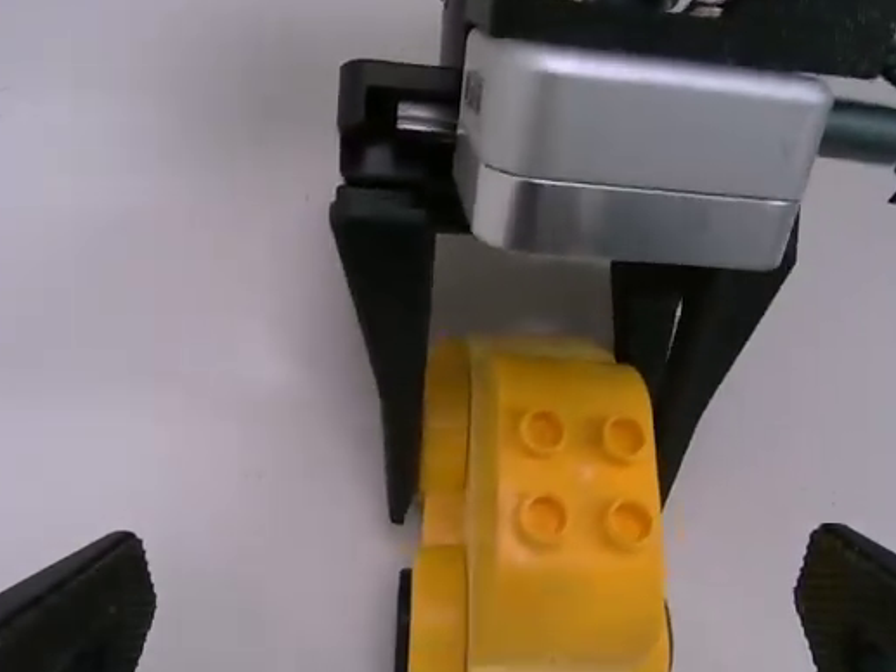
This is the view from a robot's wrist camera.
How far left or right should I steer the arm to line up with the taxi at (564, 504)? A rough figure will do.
From here, 16 mm right.
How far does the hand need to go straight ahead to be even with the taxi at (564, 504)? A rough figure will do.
I'd say 29 mm.
